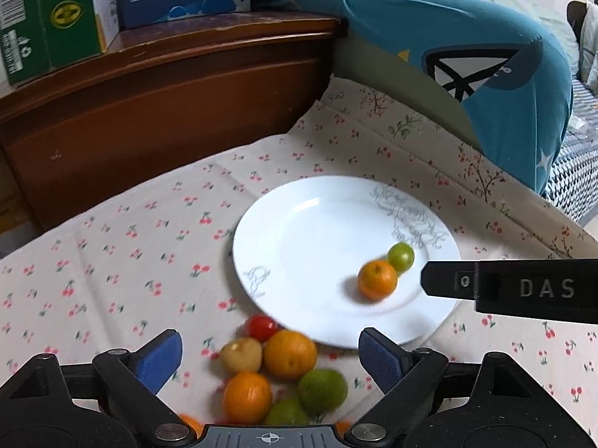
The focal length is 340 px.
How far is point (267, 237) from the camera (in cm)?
30.2
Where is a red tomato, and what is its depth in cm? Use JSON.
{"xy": [262, 326], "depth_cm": 22.5}
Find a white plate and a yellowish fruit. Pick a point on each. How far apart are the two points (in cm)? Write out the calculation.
White plate: at (298, 230), depth ~ 31.4 cm
Yellowish fruit: at (242, 355), depth ~ 20.9 cm
Gap across the image ~ 9.7 cm
Depth gap = 31.4 - 20.9 = 10.5 cm
Distance = sqrt(gap across the image**2 + depth gap**2) = sqrt(9.7**2 + 10.5**2) = 14.3 cm
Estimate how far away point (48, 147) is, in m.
0.316
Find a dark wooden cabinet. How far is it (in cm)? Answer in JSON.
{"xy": [163, 122], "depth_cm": 37.3}
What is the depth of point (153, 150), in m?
0.392
